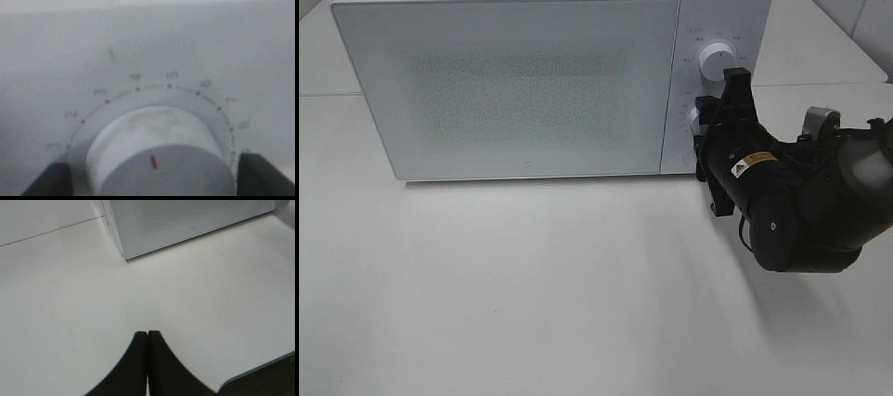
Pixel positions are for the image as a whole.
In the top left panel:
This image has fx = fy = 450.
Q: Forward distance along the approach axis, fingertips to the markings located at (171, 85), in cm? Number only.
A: 0.8
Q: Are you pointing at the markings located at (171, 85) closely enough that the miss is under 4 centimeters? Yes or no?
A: Yes
